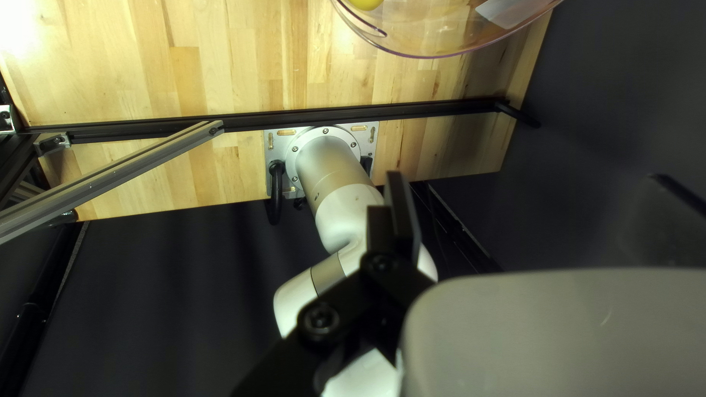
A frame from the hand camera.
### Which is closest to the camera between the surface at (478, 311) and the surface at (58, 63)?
surface at (478, 311)

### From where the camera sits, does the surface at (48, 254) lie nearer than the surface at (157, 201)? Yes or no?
no

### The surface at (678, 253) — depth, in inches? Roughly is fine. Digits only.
5

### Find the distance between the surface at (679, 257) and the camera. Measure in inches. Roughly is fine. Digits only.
5

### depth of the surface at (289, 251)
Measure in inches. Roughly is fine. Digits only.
33

